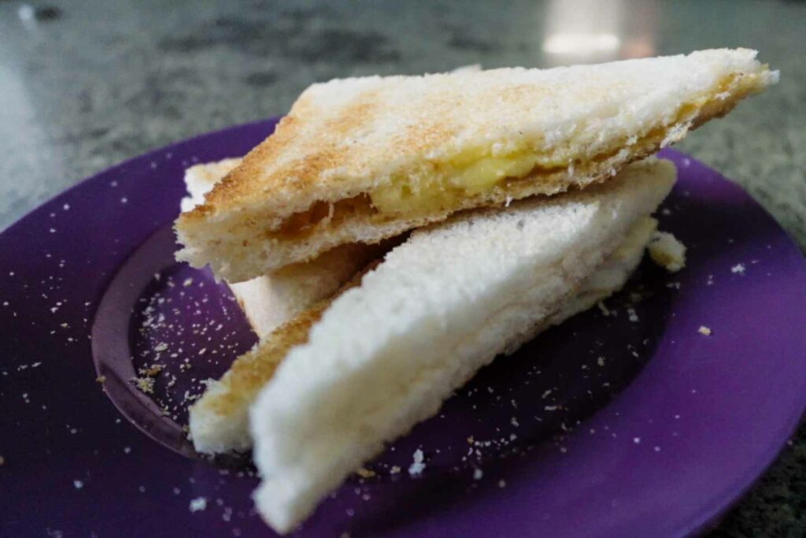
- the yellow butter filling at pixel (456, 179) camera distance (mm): 202
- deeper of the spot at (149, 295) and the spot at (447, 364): spot at (149, 295)
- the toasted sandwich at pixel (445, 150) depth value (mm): 199
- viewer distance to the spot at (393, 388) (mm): 174
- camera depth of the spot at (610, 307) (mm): 209
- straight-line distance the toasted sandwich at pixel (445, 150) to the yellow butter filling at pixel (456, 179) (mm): 7
